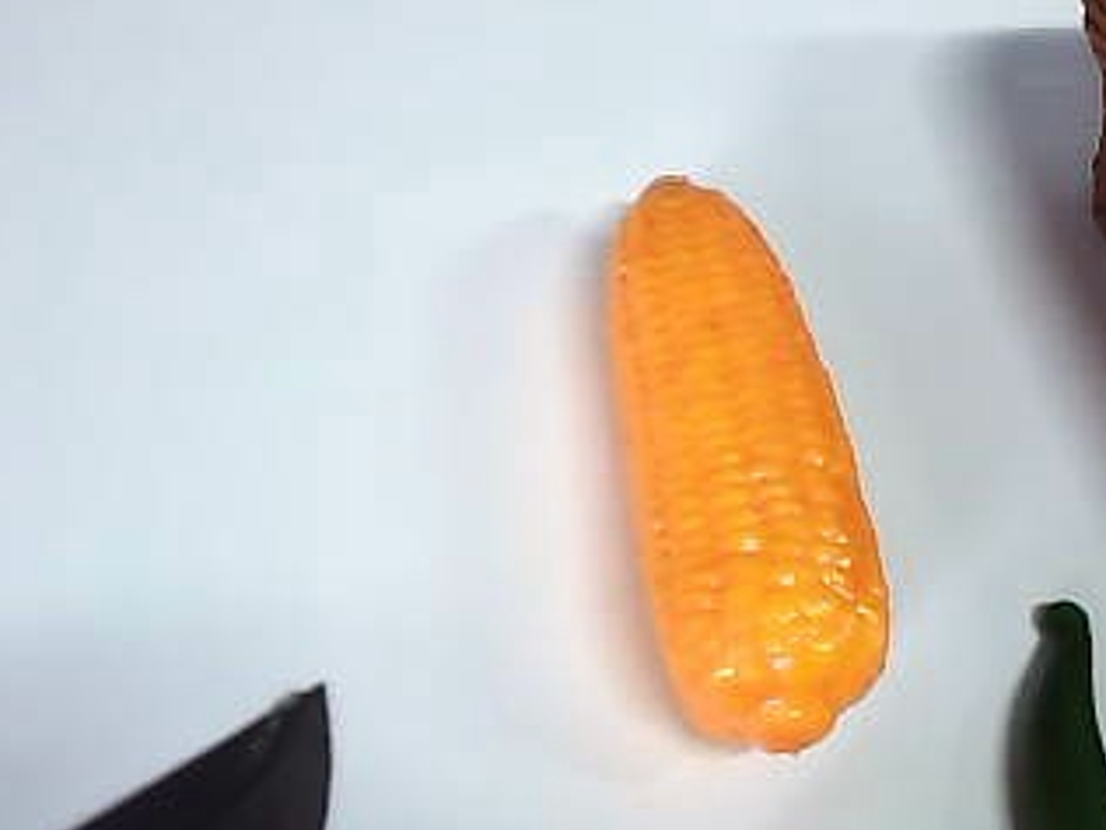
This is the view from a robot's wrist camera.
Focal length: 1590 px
To put the ridged orange-yellow corn dead centre, is aiming the camera a bit more to the left the correct fix? Return JSON.
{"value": "no"}
If this picture were projected onto a screen, which side would the ridged orange-yellow corn be on for the audience in front: left or right? Return JSON.
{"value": "right"}
